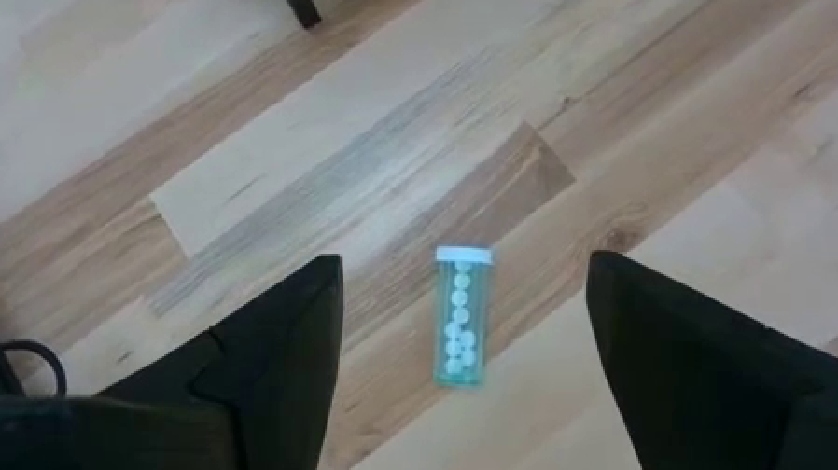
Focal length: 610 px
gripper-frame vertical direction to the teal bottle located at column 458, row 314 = down
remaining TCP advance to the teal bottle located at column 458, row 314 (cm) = 15
